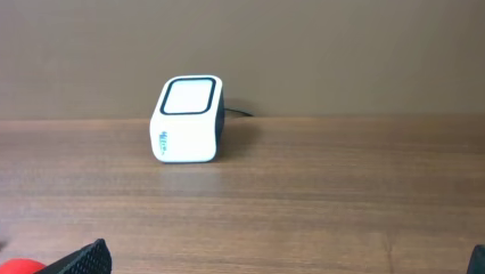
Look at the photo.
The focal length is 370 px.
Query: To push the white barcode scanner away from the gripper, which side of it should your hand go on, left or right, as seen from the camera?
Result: right
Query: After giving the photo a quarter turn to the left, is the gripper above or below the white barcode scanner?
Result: above
